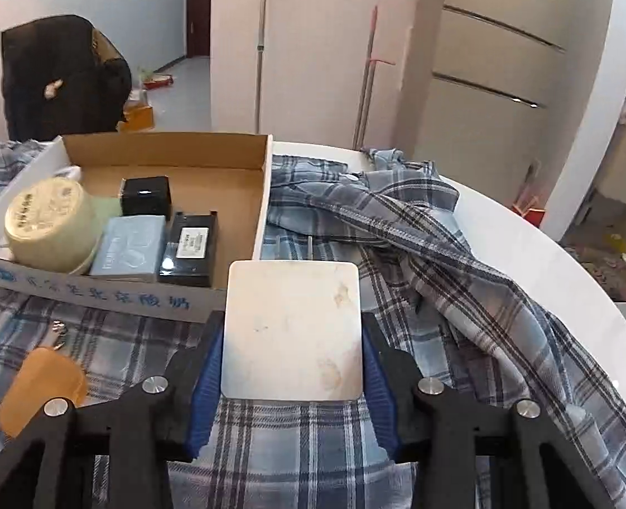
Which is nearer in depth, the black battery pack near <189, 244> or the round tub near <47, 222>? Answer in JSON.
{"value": "round tub"}
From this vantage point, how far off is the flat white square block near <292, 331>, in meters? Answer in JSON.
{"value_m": 0.108}
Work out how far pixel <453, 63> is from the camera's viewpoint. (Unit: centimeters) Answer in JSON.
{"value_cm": 96.3}
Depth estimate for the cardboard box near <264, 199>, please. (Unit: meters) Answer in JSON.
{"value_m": 0.236}
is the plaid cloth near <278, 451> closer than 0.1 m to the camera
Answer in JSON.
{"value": false}
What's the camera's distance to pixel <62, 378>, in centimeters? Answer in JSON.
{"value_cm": 14.0}
